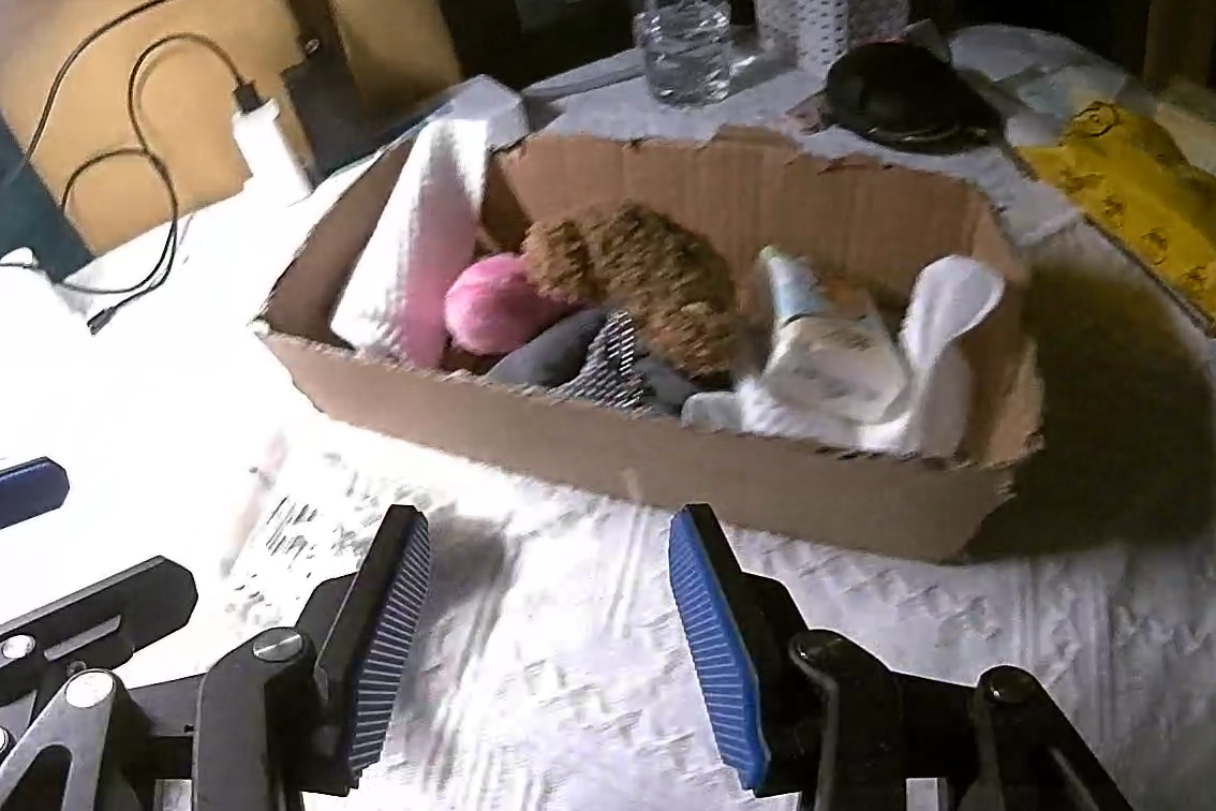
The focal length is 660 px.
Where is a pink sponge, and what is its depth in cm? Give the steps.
Pixel: (489, 305)
Opposite edges: (468, 266), (525, 345)
Size in the image = √((525 − 468)² + (345 − 266)²) = 97 px
Real size ≈ 3.4 cm
Distance = focal length × real size / size in the image = 660 × 3.4 / 97 = 23.1 cm
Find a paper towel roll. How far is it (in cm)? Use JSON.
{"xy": [414, 246], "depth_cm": 26.4}
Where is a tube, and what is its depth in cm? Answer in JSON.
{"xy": [788, 293], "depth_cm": 21.1}
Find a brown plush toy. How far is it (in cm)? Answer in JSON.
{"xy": [644, 278], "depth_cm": 20.1}
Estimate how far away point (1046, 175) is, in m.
0.268
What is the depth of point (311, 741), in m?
0.066
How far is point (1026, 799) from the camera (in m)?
0.045
